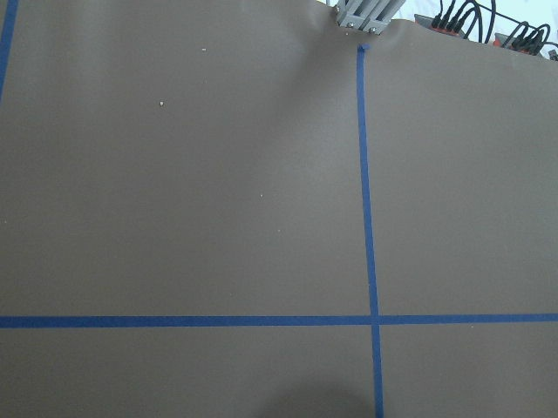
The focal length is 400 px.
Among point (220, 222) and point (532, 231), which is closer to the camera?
point (220, 222)

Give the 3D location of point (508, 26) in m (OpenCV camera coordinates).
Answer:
(0.412, -0.331, 0.722)

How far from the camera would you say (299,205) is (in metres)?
0.458

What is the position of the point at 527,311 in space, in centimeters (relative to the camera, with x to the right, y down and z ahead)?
(32.1, 13.0, 52.0)

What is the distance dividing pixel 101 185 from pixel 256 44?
246 mm

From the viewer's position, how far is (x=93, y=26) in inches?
17.10

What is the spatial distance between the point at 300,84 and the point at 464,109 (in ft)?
0.795

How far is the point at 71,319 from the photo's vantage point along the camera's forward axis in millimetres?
367

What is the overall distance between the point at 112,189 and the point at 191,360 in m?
0.185

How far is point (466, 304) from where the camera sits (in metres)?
0.495

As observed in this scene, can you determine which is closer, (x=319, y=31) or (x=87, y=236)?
(x=87, y=236)

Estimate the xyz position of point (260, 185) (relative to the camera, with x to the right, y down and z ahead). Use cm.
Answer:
(-2.1, -2.9, 45.0)

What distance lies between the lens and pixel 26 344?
0.352 meters

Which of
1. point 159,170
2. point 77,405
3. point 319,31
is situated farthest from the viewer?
point 319,31

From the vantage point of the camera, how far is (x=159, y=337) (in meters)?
0.385

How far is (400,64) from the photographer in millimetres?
547

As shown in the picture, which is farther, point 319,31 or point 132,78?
point 319,31

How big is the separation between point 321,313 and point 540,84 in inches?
19.90

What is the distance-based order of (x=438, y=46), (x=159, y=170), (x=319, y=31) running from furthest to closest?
(x=438, y=46), (x=319, y=31), (x=159, y=170)

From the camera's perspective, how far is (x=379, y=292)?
18.26 inches

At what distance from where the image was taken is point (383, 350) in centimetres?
45.0

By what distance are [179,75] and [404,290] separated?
357 mm

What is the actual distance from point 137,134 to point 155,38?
117 mm
